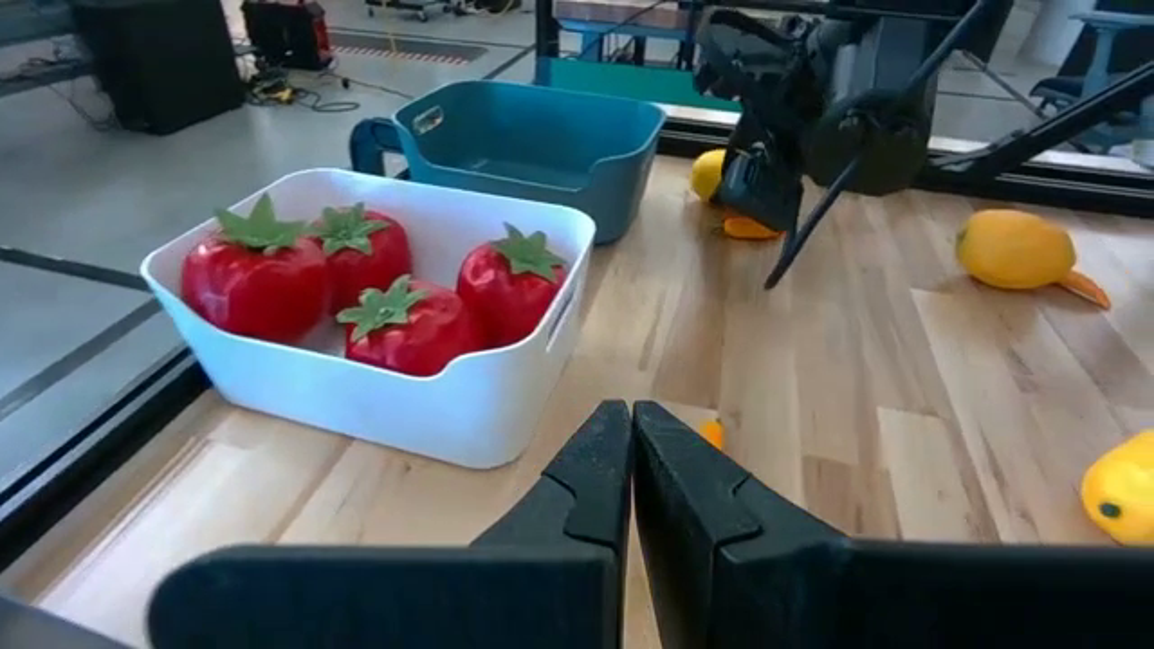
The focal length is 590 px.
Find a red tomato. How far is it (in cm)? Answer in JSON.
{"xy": [415, 330], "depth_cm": 26.6}
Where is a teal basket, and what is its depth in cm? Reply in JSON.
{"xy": [534, 143], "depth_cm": 55.2}
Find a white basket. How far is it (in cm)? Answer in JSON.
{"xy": [458, 415], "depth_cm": 25.8}
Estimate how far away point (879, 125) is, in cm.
29.6
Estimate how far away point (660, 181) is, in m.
0.57
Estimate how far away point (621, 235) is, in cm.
47.6
